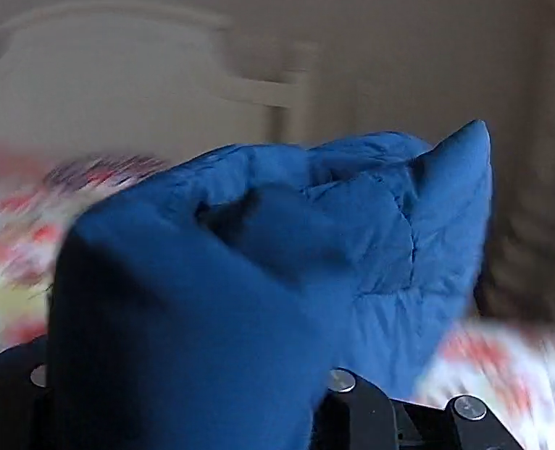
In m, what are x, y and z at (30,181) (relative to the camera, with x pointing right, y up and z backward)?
(-0.432, 0.072, -0.701)

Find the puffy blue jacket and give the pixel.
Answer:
[245, 283]

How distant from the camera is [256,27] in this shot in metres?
1.26

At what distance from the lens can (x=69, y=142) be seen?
5.002ft

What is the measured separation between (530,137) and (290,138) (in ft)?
2.28

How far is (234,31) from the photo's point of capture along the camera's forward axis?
4.212 feet

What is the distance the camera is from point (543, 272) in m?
0.85

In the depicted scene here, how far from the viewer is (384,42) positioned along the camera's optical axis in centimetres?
118.5

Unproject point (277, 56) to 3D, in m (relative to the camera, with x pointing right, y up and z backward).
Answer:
(0.012, 0.497, -1.273)

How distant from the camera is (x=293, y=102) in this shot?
4.210 ft

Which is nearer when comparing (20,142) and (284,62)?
(284,62)

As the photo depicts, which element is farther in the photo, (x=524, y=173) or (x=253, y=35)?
(x=253, y=35)

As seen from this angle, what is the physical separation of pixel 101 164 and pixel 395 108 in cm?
85.3

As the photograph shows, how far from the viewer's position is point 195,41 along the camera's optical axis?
4.301 feet

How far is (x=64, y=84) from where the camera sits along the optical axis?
4.823 feet

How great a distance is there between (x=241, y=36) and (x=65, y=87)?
71.3cm

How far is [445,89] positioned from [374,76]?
211mm

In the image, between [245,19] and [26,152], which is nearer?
[245,19]
